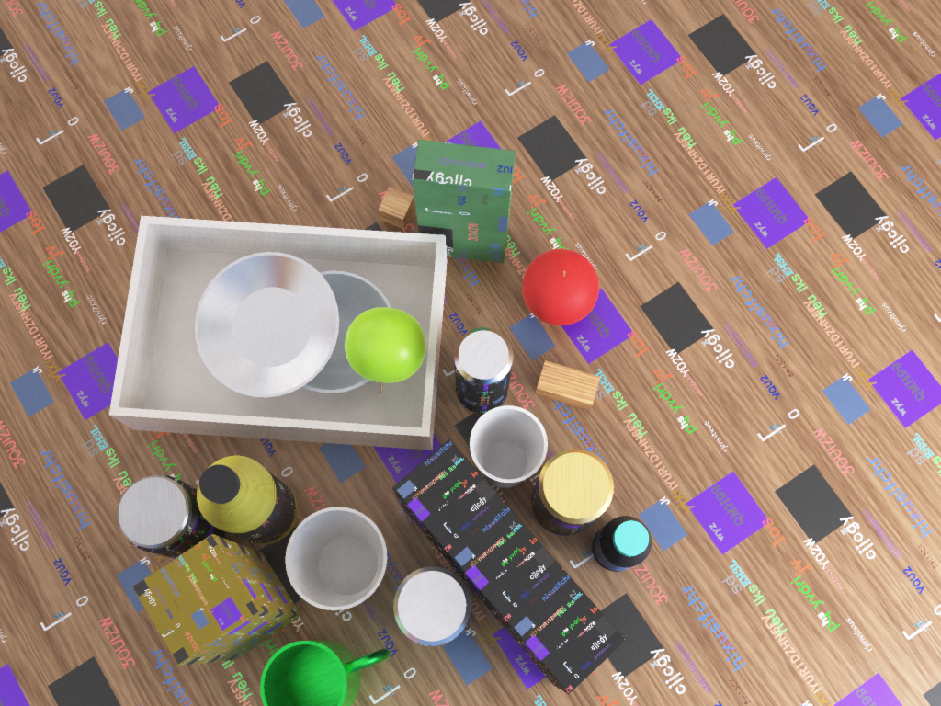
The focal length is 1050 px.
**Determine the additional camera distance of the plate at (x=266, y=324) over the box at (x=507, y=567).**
Around 16.6 centimeters

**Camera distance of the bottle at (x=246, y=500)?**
Around 86.8 centimeters

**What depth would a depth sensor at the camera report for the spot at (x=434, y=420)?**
Around 104.8 centimeters

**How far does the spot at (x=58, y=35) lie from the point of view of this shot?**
Around 116.7 centimeters

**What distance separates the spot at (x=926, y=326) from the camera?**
Around 107.9 centimeters

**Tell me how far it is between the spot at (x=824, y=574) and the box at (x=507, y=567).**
Around 35.2 centimeters

